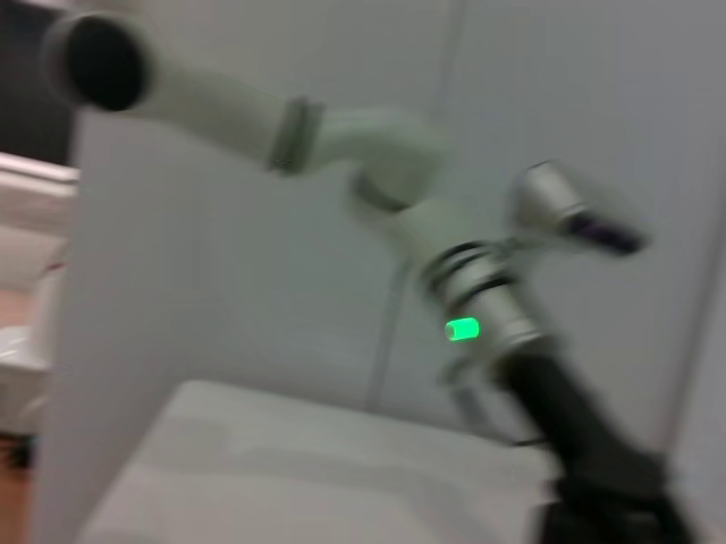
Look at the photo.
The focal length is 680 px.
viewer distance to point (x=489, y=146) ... 77.3 cm
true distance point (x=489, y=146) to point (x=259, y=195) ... 26.4 cm
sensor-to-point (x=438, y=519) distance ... 59.1 cm
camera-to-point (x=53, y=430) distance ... 82.6 cm
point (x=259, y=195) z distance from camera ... 76.9 cm
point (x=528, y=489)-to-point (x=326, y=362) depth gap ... 11.1 cm
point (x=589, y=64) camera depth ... 76.3 cm
